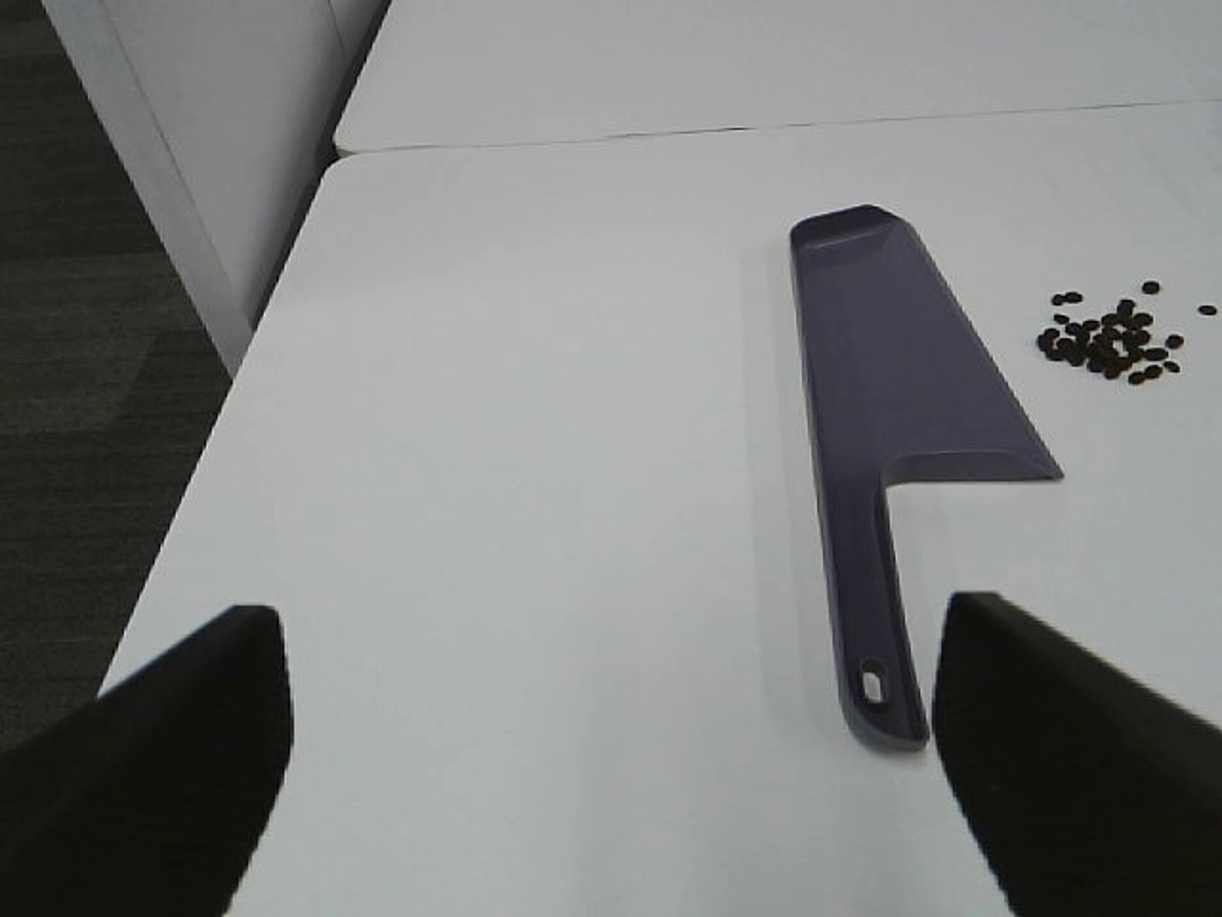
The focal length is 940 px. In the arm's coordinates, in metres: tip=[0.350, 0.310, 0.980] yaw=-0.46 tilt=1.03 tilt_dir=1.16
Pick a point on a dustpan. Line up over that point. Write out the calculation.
Dustpan: at (898, 365)
Where the gripper would land: below the image
Offset right in the image ≈ 0.137 m
Offset up in the image ≈ 0.279 m
Image right, in the arm's axes = (cos(yaw), sin(yaw)) = (cos(-0.46), sin(-0.46)) = (0.896, -0.444)
Image up, in the arm's axes = (-sin(yaw), cos(yaw)) = (0.444, 0.896)
Move = offset right · image right + offset up · image up = 0.137 · (0.896, -0.444) + 0.279 · (0.444, 0.896) = (0.247, 0.189) m
Target = tip + move = (0.350, 0.310) + (0.247, 0.189) = (0.597, 0.499) m
Length of the move = √(0.247² + 0.189²) = 0.311 m
Already lined up (within 0.02 m)? 0.311 ≥ 0.02, so no
